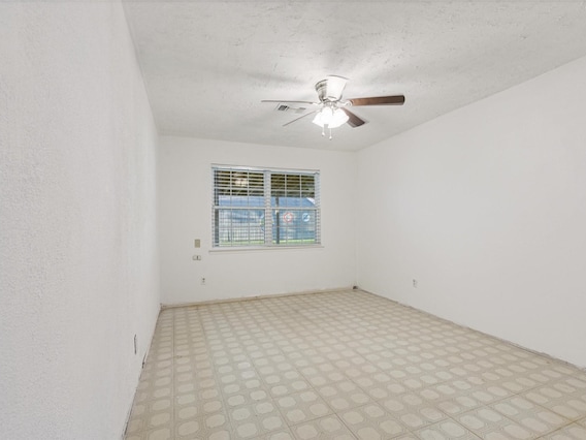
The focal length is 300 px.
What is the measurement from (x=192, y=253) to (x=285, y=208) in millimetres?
1623

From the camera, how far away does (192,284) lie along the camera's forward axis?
422cm

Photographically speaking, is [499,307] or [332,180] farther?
[332,180]

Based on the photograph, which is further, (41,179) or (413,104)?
(413,104)

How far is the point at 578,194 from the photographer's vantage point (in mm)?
2366

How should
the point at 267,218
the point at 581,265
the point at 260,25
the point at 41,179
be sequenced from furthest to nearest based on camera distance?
the point at 267,218 > the point at 581,265 > the point at 260,25 > the point at 41,179

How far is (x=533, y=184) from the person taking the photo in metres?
2.65

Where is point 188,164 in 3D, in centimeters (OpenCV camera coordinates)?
(-151, -79, 423)

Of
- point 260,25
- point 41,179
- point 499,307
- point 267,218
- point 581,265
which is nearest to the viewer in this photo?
point 41,179

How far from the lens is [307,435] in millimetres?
1642

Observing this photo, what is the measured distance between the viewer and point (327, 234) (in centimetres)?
505

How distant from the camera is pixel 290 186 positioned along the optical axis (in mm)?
4933

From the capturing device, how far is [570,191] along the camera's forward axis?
7.91ft

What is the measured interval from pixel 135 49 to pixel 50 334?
207cm

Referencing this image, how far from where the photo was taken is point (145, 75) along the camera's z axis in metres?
2.45

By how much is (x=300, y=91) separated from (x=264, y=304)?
2.88m

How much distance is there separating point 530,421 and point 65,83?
275 cm

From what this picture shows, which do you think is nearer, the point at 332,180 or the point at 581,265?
the point at 581,265

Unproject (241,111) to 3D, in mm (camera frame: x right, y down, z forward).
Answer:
(-564, -1196, 3242)

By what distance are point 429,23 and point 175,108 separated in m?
2.48

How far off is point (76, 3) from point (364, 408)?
94.2 inches

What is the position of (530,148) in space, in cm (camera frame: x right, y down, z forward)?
(211, -64, 267)

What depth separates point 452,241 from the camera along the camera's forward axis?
11.3 ft
